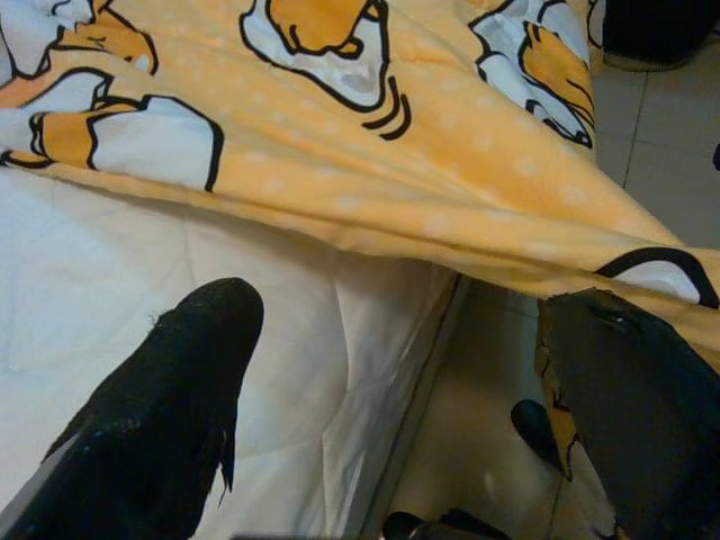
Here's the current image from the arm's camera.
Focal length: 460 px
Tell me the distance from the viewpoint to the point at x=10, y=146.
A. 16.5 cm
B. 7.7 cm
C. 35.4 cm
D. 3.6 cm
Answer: C. 35.4 cm
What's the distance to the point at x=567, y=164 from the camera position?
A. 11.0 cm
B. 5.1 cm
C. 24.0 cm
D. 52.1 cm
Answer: C. 24.0 cm
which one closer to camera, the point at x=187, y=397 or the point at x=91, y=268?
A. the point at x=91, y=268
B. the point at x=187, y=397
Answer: B. the point at x=187, y=397
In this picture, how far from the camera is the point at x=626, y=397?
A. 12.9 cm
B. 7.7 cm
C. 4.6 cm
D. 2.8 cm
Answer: B. 7.7 cm
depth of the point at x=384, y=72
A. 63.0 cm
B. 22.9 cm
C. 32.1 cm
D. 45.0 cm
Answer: C. 32.1 cm
